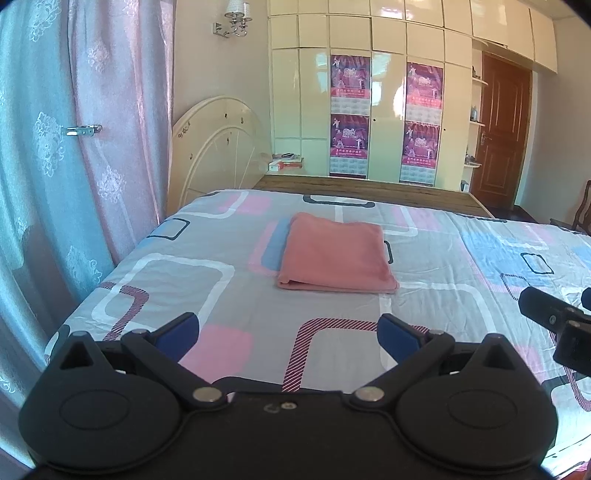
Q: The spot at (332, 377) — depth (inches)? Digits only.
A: 15.3
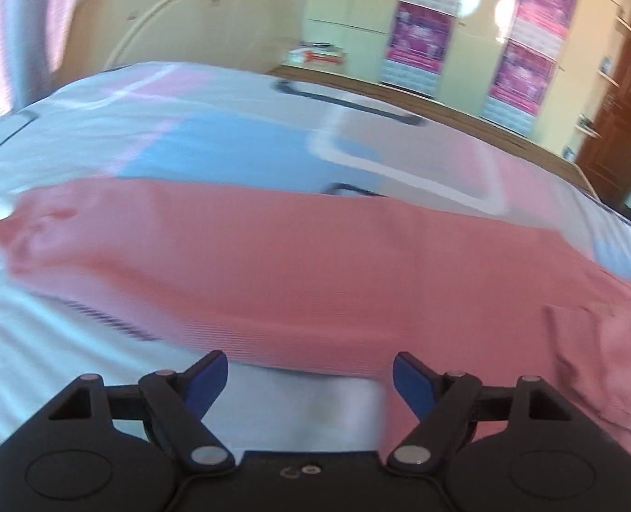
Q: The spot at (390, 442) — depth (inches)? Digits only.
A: 6.7
